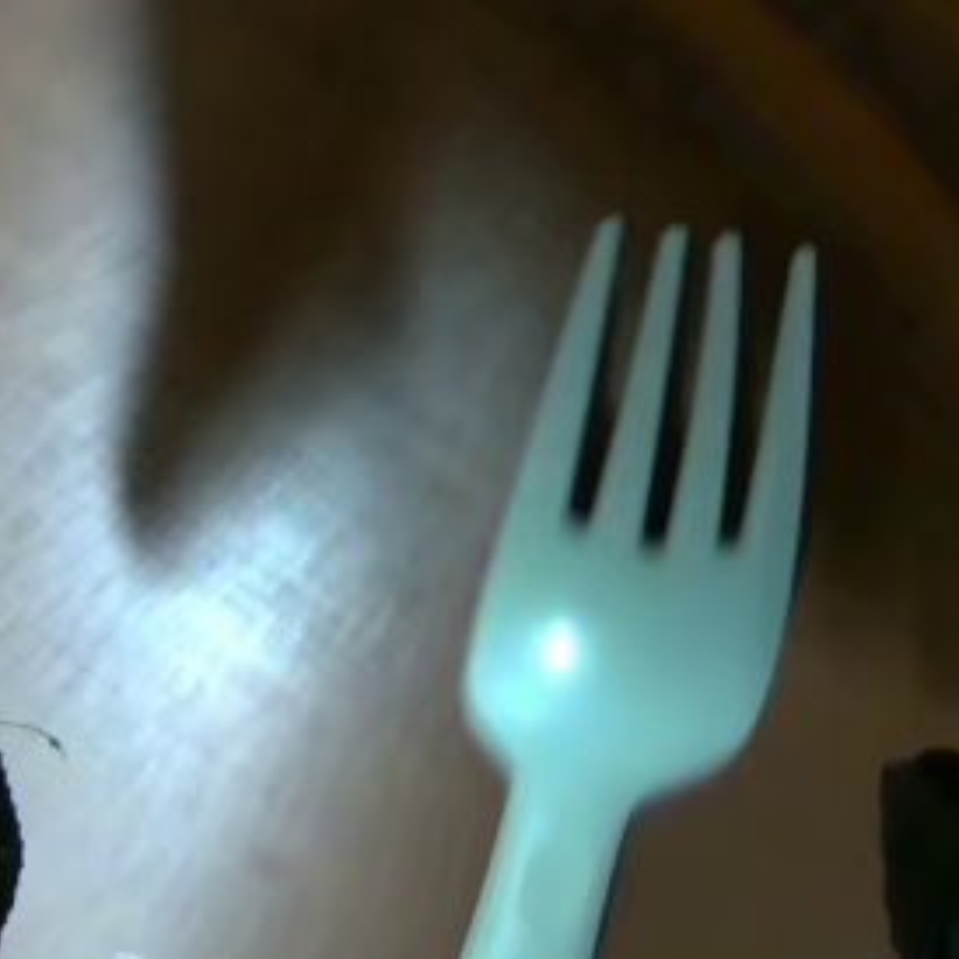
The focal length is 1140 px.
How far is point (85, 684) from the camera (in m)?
0.12
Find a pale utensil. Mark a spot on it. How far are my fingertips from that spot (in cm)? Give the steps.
Where the fingertips would meet: pixel (418, 811), depth ≈ 9.5 cm
Pale utensil: pixel (624, 621), depth ≈ 9.2 cm
Ahead = object depth − fingertip depth = 9.2 − 9.5 = -0.3 cm
Right of the fingertips ≈ 1.7 cm
Down from the fingertips ≈ -1.7 cm
Distance = √(ahead² + right² + down²) = √((-0.3)² + 1.7² + (-1.7)²) = 2.4 cm
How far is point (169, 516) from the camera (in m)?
0.11
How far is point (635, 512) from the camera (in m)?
0.09
